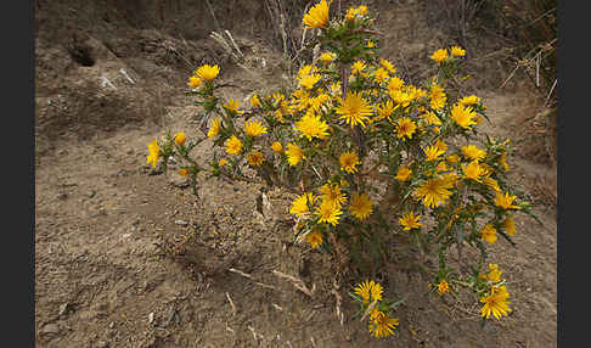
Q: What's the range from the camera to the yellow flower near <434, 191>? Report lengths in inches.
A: 16
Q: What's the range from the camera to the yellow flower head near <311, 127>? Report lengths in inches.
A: 16
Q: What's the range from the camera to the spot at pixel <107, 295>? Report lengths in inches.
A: 21
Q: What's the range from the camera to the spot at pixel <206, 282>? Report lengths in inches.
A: 22
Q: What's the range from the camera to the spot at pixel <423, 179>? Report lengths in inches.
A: 16
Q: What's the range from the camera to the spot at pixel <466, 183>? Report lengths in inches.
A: 16
